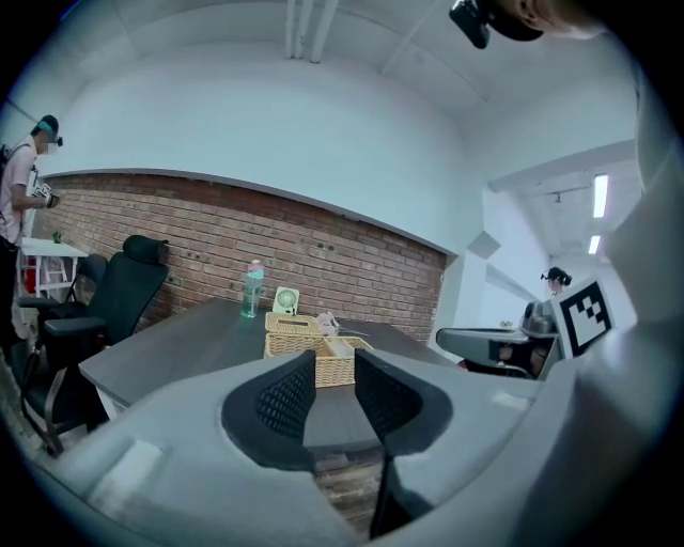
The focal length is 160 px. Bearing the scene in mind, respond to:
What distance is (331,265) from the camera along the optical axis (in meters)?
1.046

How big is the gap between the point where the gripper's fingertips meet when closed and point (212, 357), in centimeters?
45.4

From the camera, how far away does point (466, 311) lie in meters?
1.201

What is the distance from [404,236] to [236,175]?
3.955 ft

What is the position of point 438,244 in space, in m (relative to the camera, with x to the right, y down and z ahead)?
(0.768, -0.212, 1.143)

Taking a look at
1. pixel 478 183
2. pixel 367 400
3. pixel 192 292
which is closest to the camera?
pixel 367 400

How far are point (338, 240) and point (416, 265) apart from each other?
683mm

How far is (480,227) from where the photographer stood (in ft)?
3.515

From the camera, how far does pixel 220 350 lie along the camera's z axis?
0.377 meters

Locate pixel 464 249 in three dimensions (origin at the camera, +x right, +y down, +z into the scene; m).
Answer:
(1.076, -0.189, 1.198)

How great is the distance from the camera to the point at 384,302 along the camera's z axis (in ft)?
3.838

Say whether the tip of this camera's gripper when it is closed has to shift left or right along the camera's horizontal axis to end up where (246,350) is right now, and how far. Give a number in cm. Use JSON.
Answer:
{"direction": "left", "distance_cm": 29.7}

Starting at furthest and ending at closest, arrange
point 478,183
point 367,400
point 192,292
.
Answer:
point 478,183, point 192,292, point 367,400

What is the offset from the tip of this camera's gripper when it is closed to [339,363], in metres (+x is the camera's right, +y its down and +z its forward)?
(-0.011, 0.184, 0.268)

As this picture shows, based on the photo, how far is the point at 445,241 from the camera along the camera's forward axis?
1165mm

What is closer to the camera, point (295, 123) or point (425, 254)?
point (295, 123)

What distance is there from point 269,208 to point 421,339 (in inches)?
62.50

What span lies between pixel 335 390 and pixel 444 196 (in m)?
1.516

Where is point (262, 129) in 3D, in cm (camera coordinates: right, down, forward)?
(-47.8, -86.7, 74.1)

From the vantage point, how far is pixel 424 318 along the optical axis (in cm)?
130.5

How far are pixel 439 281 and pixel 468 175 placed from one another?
3.600 feet

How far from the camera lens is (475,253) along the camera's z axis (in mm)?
1224

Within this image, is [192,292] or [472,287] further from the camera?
[472,287]

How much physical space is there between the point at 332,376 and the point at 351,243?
85.0cm

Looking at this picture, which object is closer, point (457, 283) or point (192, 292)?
point (192, 292)

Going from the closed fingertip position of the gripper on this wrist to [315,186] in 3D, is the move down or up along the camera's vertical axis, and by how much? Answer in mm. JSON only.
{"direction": "up", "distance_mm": 540}

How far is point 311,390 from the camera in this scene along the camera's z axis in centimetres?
9.7
